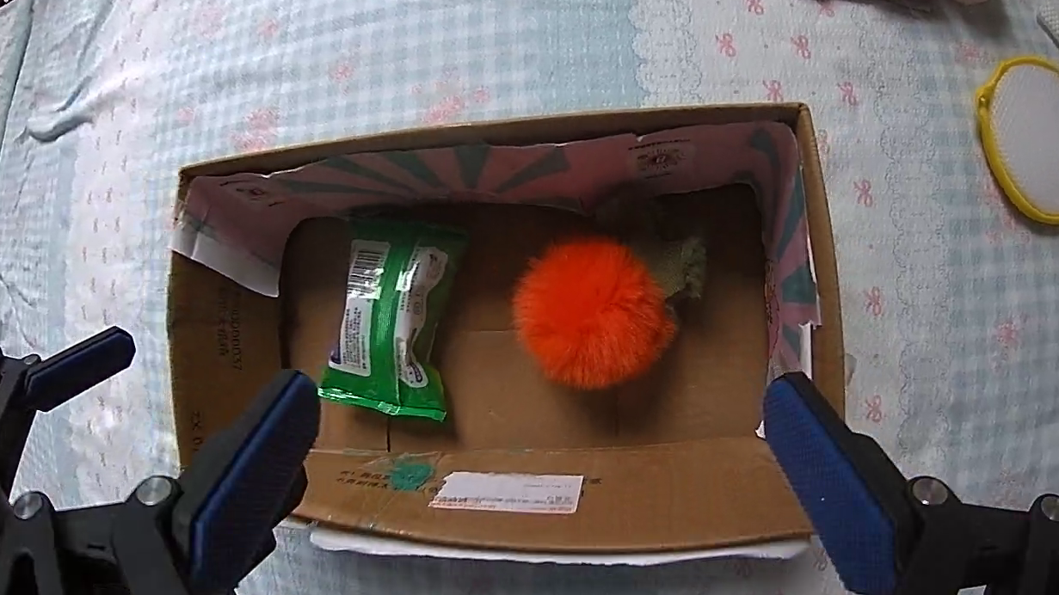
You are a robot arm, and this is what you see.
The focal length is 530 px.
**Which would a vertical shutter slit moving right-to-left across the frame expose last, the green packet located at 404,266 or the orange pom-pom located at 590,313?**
the green packet

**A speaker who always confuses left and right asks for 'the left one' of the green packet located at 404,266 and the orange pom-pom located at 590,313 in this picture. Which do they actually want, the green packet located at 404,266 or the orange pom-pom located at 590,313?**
the orange pom-pom

